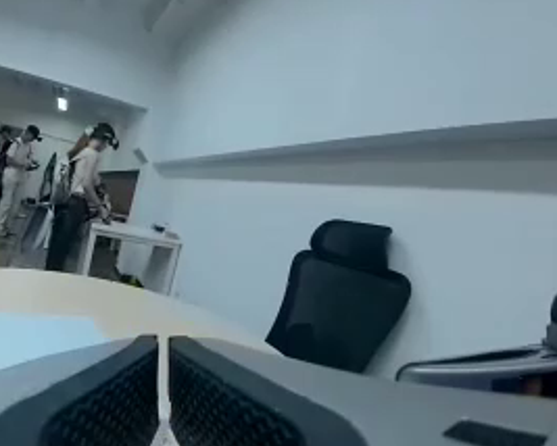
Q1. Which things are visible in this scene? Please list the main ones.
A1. The scene contains a black chair, a pale round-edged table, a white table, several people wearing headgear, a ceiling light and white walls, with dark gripper parts at the bottom edge.

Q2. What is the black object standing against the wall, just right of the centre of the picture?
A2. It is an office chair with a headrest.

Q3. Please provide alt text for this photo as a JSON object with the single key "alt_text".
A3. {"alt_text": "A tilted view of a white-walled room, with furniture in the foreground and people wearing headgear in the background on the left."}

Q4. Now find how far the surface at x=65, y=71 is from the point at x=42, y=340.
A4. Best guess: 343 cm.

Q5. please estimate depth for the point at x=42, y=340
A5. About 41 cm.

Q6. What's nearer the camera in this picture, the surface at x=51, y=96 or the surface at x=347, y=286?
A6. Should be the surface at x=347, y=286.

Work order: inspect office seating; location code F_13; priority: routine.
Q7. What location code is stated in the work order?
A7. The location code stated in the work order is F_13.

